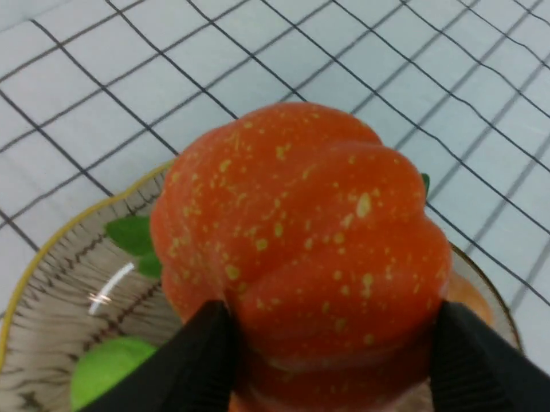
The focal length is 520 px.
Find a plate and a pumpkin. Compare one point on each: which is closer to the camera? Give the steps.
Plate: pixel (85, 301), depth ≈ 23.9 cm
Pumpkin: pixel (296, 235), depth ≈ 9.4 cm
Compare the depths: 9.4 < 23.9
Closer: pumpkin
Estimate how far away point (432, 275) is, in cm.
10.4
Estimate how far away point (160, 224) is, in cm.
12.0
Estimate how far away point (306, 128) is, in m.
0.110
